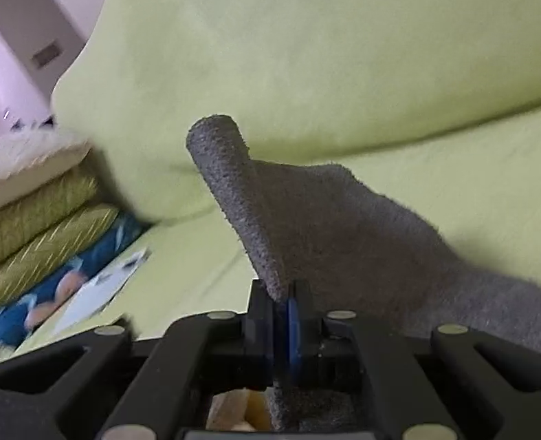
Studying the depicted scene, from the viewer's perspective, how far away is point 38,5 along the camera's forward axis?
2387 mm

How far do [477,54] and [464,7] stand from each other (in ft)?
0.13

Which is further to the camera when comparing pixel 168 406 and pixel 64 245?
pixel 64 245

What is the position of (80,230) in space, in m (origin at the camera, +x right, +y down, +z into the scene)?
(-0.419, 0.029, 1.082)

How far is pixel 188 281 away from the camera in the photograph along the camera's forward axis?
2.027ft

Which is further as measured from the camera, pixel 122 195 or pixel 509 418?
pixel 122 195

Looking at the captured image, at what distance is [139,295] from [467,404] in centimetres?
68.2

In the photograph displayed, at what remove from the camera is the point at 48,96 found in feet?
7.95

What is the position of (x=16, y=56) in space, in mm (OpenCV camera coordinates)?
(-1336, -819, 2351)

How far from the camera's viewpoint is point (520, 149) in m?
0.33

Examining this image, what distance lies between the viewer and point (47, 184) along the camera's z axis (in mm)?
1062

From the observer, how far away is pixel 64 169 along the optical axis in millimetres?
1068

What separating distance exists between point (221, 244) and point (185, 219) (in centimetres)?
32.4

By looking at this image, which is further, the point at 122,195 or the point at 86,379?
the point at 122,195

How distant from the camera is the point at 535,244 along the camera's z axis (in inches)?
9.50

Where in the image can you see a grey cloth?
(340,235)

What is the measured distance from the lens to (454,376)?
76 mm

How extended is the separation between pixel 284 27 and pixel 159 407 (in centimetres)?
49.2
